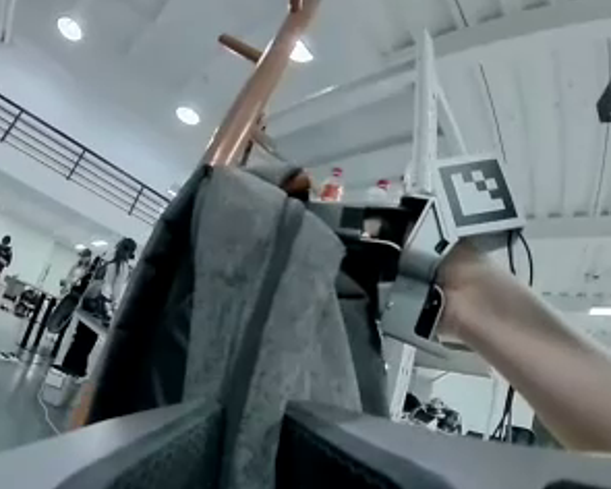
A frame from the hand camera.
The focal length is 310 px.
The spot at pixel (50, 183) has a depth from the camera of 13.3 ft.
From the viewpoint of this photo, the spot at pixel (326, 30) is 4.9 ft away.
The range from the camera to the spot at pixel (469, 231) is 0.7 ft.
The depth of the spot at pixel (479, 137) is 6.4 ft.
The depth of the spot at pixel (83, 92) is 14.3 ft.
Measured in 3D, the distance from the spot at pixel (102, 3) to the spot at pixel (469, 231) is 16.2 ft.
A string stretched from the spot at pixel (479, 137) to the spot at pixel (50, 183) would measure 18.6 ft.
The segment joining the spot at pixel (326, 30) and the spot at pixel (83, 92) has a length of 16.8 ft.
